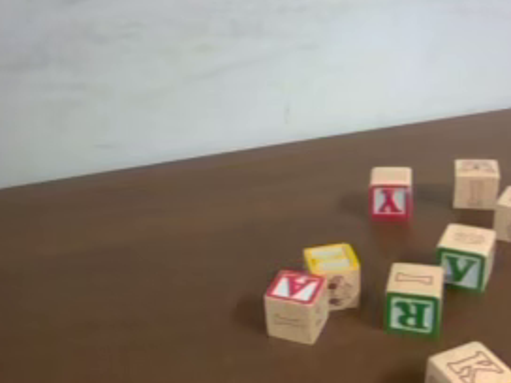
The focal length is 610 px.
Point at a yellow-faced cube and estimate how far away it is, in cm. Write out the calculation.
Position in the image: (329, 261)
Endpoints: (332, 245), (332, 308)
Span in pixels = 308 − 245 = 63 px
True span ≈ 4.1 cm
Depth = focal length × true span / span in pixels = 610 × 4.1 / 63 = 39.7 cm
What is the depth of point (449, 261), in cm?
38.5
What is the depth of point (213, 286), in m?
0.431
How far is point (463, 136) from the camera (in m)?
0.598
